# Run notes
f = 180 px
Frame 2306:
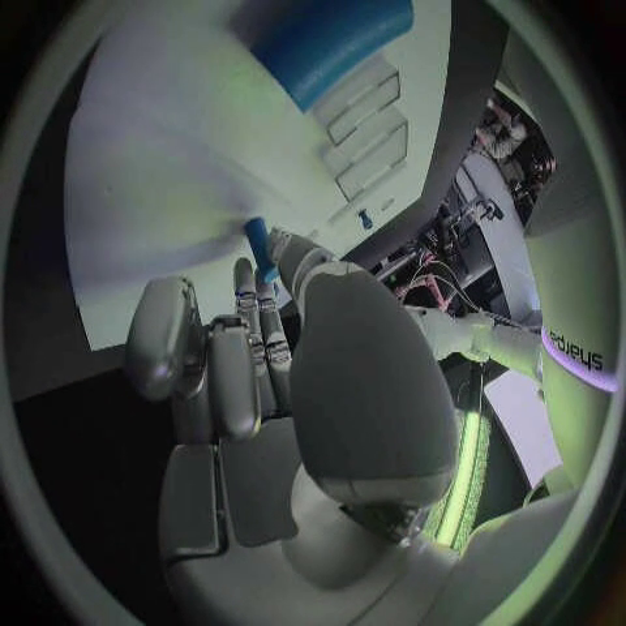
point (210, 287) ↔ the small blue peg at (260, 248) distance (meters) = 0.092
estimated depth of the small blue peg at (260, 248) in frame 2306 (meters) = 0.122
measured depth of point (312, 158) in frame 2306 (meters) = 0.112
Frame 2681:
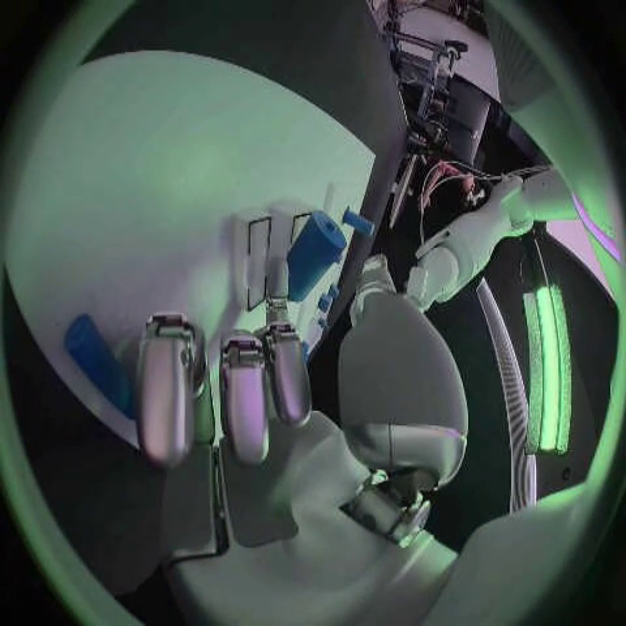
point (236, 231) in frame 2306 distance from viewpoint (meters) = 0.131
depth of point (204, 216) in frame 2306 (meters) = 0.099
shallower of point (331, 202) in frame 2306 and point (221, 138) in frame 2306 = point (221, 138) in frame 2306
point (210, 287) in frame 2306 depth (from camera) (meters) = 0.175
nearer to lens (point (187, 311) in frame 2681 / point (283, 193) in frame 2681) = point (187, 311) in frame 2681
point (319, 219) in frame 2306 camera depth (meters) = 0.191
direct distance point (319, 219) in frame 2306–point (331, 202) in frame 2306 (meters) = 0.023
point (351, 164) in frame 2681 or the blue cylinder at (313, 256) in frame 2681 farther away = point (351, 164) in frame 2681
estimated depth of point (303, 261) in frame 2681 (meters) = 0.127
